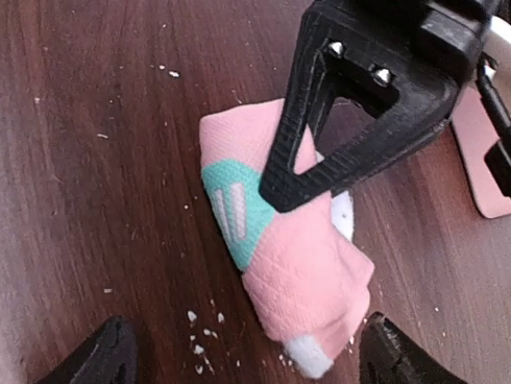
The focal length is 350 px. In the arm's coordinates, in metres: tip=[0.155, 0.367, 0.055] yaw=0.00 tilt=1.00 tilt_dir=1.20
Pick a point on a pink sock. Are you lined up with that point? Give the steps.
Pink sock: at (306, 276)
Going straight down, the gripper lands at: (188, 329)
Offset right in the picture ≈ 0.028 m
Offset up in the picture ≈ 0.019 m
Picture right, in the arm's axes = (cos(yaw), sin(yaw)) = (cos(0.00), sin(0.00)) = (1.000, 0.000)
Picture up, in the arm's axes = (-sin(yaw), cos(yaw)) = (0.000, 1.000)
Move = offset right × picture right + offset up × picture up = 0.028 × (1.000, 0.000) + 0.019 × (0.000, 1.000) = (0.028, 0.019) m
New position = tip + move = (0.155, 0.367) + (0.028, 0.019) = (0.183, 0.386) m
Distance to move = √(0.028² + 0.019²) = 0.034 m
Lined up (within 0.02 m)? 0.034 ≥ 0.02, so no
